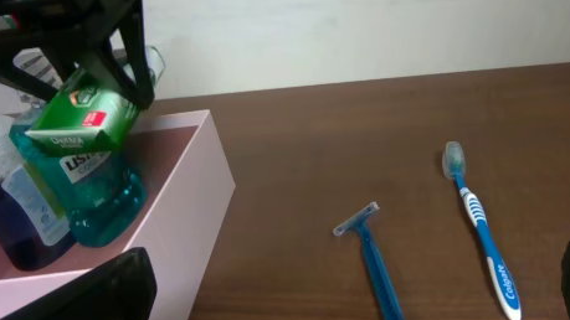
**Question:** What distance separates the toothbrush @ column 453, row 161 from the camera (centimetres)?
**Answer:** Roughly 38.5 cm.

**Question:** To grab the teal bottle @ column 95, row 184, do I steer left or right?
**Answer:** The teal bottle @ column 95, row 184? left.

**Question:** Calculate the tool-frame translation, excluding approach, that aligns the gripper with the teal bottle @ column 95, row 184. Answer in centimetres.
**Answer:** Move the gripper 22.4 cm to the left and 12.7 cm down.

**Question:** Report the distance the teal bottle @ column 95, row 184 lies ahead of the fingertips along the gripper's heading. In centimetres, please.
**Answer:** Roughly 22.6 cm.

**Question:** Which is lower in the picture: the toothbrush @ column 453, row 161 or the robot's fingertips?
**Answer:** The robot's fingertips are lower in the picture.

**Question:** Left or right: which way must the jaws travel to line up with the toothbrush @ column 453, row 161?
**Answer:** Confirmed: right.

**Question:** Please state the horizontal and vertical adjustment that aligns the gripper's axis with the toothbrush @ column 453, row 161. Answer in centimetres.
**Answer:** To center the toothbrush @ column 453, row 161 on the tool axis, the gripper moves 10.1 cm to the right and 12.4 cm down.

